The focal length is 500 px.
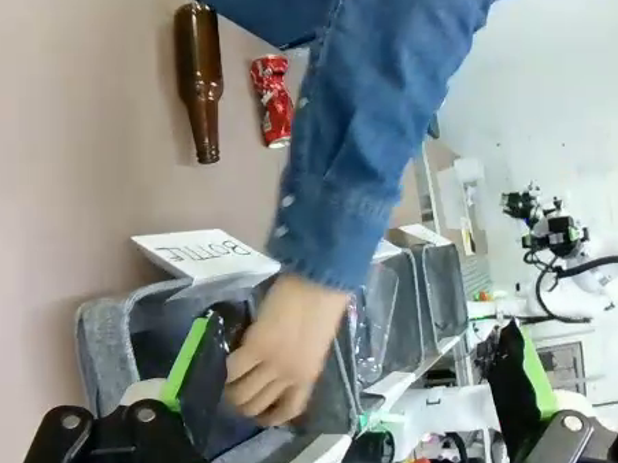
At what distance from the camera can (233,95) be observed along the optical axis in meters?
0.664

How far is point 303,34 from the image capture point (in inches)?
30.78

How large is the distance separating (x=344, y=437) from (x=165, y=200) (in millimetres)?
337

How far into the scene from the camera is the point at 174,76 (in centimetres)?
56.2

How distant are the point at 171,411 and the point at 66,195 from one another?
14.46 inches

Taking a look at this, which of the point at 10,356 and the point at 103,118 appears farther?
the point at 103,118

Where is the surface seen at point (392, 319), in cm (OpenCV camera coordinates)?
(15.5, 16.5, 90.7)

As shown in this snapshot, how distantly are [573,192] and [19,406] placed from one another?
3.746 metres

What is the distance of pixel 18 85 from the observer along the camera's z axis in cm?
37.5

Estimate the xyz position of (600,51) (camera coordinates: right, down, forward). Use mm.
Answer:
(2209, -1354, 3142)

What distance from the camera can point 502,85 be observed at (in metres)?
3.584

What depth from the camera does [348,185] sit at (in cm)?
38.5

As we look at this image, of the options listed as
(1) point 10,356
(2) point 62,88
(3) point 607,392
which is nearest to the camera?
(1) point 10,356

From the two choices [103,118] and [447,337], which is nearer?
[103,118]

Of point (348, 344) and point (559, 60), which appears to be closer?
point (348, 344)

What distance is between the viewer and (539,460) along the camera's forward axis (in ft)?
0.279

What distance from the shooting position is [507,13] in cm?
350.0

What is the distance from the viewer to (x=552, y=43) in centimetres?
333.3

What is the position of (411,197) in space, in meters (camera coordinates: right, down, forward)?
(0.270, -0.088, 1.286)

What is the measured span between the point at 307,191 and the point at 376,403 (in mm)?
432

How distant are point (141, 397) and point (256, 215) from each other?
0.562 m

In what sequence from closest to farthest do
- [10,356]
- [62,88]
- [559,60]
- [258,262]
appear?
1. [10,356]
2. [62,88]
3. [258,262]
4. [559,60]

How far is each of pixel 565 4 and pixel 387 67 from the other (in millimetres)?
3832
